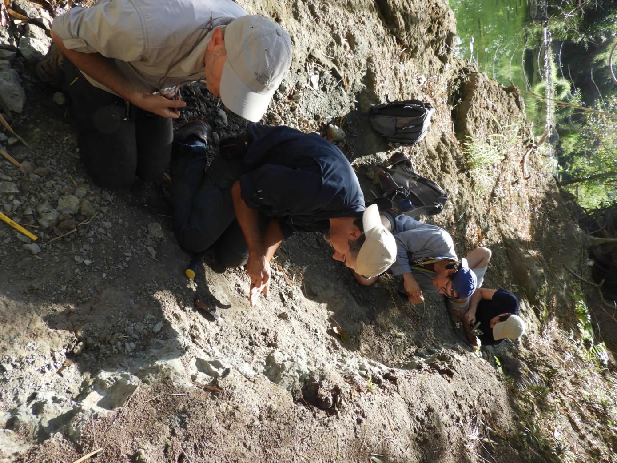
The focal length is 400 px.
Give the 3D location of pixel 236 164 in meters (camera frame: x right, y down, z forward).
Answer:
(-0.47, -0.44, 2.63)

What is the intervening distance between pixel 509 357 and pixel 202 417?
3.90 meters

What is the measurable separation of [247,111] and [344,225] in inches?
38.0

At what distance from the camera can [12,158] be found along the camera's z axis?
2137mm

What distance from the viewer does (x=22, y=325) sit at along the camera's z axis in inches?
68.1

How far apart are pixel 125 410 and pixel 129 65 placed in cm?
163

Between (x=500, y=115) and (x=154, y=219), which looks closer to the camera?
(x=154, y=219)

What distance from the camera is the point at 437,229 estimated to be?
152 inches

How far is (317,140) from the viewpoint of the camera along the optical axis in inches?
95.4

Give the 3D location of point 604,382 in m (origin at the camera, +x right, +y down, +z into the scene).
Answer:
(3.97, 2.03, 5.40)

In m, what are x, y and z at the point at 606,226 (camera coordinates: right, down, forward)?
(6.70, -0.11, 9.07)

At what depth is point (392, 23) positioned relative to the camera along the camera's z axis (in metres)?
5.12

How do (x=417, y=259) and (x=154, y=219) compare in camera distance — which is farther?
(x=417, y=259)

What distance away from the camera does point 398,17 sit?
5.15 metres

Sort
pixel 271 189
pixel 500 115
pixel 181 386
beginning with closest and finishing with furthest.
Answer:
pixel 181 386 → pixel 271 189 → pixel 500 115

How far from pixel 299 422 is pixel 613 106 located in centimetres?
1809

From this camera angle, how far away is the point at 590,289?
742 cm

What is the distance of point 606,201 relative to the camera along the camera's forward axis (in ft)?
37.1

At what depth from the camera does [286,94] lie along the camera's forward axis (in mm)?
3712

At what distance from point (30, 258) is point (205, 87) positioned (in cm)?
177

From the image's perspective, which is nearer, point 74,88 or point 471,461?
point 74,88

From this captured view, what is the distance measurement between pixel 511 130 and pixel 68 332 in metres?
7.57

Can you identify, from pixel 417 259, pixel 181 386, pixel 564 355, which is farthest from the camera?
pixel 564 355
